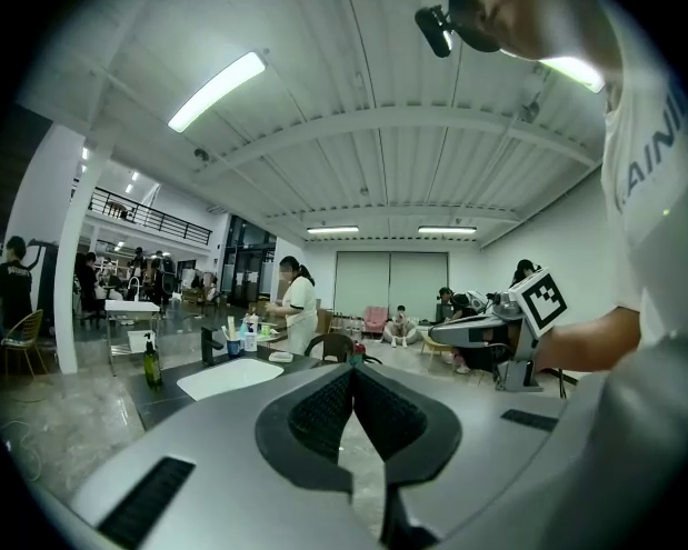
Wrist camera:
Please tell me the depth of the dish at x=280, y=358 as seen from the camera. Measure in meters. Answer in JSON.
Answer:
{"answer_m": 0.823}
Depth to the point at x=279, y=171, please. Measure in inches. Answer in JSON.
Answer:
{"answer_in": 87.9}
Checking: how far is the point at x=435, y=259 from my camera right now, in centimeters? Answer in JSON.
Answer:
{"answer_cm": 436.6}
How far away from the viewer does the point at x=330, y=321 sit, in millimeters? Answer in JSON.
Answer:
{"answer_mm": 4673}
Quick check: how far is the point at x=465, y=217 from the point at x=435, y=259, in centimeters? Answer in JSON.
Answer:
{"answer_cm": 191.3}
